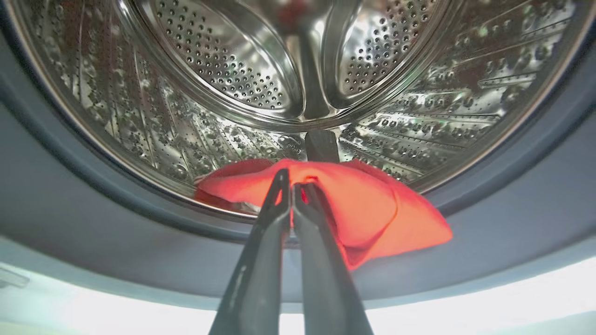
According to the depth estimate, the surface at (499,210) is 16.9 cm from the camera.
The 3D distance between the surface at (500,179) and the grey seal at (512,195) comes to 1.5 cm.
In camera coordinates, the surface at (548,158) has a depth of 14.4 cm.
